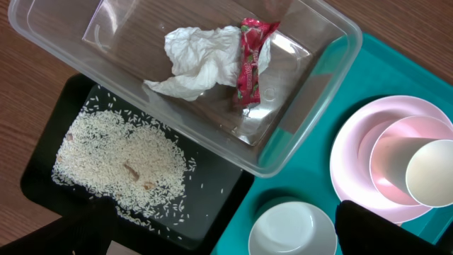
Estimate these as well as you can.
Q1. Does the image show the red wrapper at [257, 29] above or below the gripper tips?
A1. above

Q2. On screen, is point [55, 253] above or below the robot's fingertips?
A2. below

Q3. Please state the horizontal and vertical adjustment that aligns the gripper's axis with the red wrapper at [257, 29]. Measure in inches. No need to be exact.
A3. 2 to the right; 2 up

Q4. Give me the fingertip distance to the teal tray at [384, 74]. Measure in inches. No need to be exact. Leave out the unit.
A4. 14

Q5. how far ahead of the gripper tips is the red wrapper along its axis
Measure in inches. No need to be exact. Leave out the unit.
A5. 10

